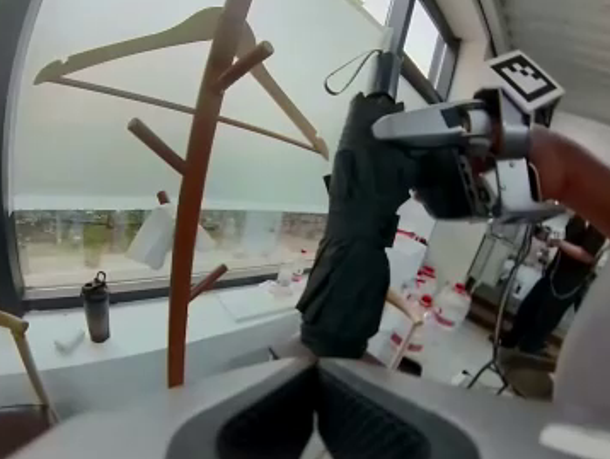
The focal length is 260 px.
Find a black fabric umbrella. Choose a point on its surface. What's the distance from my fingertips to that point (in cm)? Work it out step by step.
Where the fingertips would meet: at (325, 350), depth: about 11.0 cm
Black fabric umbrella: at (341, 302), depth: about 19.9 cm
Forward = object depth - fingertip depth = 19.9 - 11.0 = 8.9 cm
Right of the fingertips: about 1.9 cm
Down from the fingertips: about 0.2 cm
Distance = sqrt(forward^2 + right^2 + down^2) = sqrt(8.9^2 + 1.9^2 + 0.2^2) = 9.1 cm
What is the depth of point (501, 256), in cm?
227.3
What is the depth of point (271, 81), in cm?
34.3
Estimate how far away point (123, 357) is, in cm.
67.1
